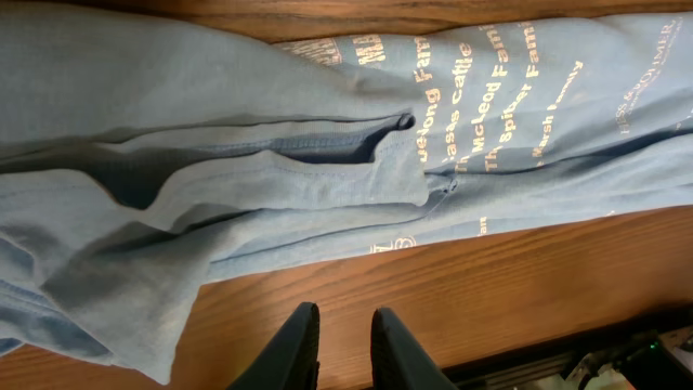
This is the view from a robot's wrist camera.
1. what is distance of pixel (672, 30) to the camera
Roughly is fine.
8 inches
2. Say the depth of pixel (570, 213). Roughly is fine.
11 inches
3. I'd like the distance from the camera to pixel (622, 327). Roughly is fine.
19 inches
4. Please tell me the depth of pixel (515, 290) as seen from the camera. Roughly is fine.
14 inches
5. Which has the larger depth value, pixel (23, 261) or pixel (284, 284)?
pixel (284, 284)
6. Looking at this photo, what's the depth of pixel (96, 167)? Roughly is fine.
6 inches
